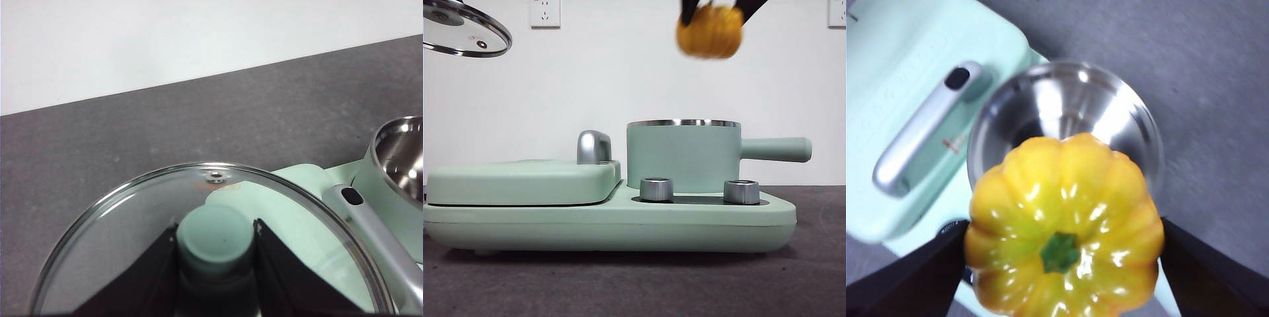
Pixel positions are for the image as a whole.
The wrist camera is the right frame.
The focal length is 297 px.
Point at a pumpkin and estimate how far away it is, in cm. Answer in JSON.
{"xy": [1064, 255], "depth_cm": 8.9}
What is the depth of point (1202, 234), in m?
0.375
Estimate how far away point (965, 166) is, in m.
0.317
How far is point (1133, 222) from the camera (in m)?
0.096
